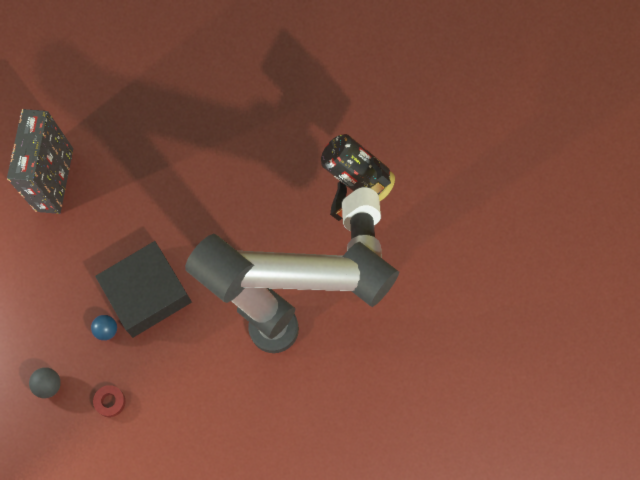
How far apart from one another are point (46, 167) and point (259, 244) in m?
0.499

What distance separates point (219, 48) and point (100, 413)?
91.1 cm

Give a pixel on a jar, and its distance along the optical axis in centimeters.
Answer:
(353, 164), 222.3 centimeters

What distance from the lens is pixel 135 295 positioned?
8.152 ft

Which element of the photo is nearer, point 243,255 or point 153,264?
point 243,255

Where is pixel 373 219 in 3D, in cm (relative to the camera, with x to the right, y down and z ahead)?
(10.1, -3.9, 215.9)

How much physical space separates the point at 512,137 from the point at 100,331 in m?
1.023

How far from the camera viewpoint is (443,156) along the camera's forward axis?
2.614m

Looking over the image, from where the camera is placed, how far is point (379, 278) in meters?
2.014

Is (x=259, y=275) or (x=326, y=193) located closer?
(x=259, y=275)

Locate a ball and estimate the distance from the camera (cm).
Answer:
(104, 327), 247.9 cm

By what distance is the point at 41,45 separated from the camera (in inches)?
109.47

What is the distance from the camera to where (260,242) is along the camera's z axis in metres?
2.576

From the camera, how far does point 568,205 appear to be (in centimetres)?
255.5

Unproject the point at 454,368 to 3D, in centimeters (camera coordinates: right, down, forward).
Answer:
(28.9, 27.6, 245.3)

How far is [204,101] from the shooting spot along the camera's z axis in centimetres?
270.1

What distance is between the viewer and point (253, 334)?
2.472 m

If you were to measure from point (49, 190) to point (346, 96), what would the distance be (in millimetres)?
714
